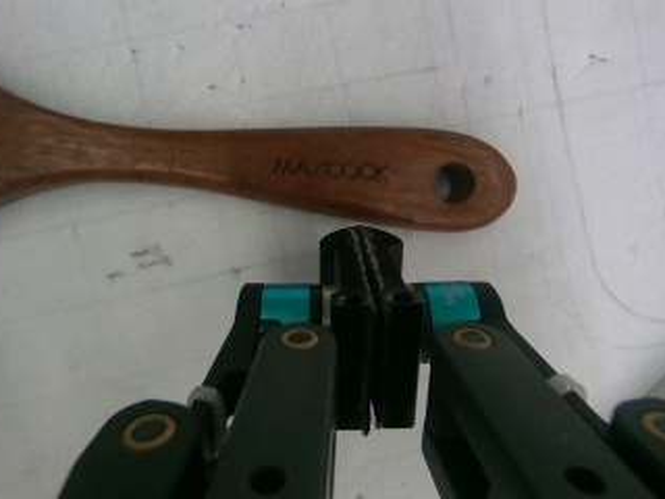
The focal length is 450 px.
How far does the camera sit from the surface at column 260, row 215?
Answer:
10.8 centimeters.
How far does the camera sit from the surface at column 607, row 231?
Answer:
12.3 centimeters.
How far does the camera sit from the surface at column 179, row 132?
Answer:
9.5 centimeters.
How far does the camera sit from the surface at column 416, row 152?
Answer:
10.1 centimeters.
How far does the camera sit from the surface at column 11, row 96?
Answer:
8.7 centimeters.
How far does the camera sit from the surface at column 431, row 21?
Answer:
11.1 centimeters.
